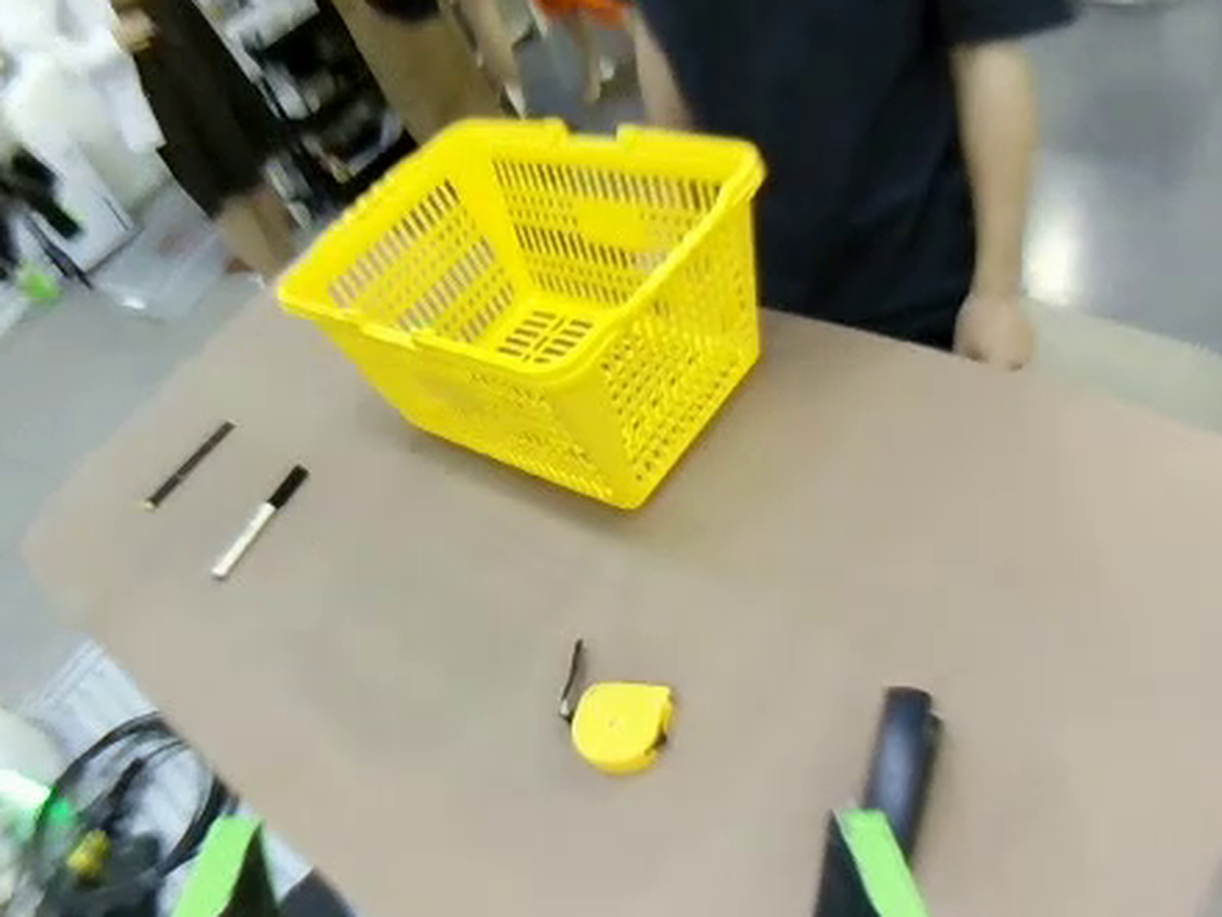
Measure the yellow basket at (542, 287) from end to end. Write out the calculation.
Actual size ≈ 31.6 cm
Endpoints: (432, 432), (666, 135)
Apparent size = √((666 − 432)² + (432 − 135)²) = 378 px
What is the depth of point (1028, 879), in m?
0.49
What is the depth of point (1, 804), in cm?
95.0
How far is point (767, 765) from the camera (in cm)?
60.2
